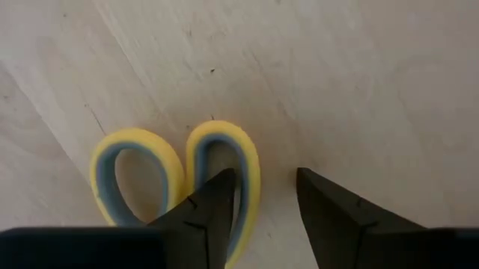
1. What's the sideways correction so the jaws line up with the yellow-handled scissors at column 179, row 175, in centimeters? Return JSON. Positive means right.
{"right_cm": -3.4}
